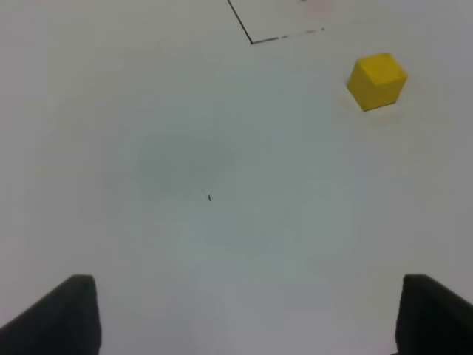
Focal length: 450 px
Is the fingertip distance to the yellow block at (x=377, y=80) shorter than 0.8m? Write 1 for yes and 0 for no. 1
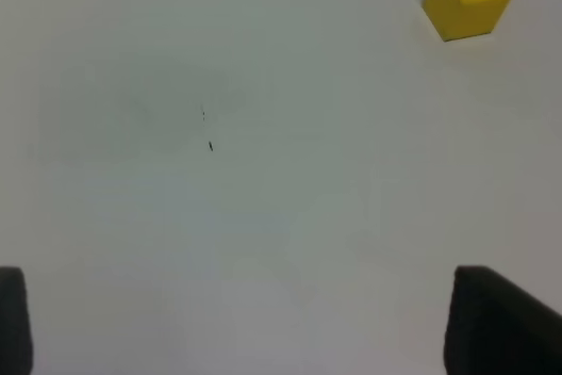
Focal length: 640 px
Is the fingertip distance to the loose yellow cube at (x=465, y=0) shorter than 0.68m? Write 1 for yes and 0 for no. 1
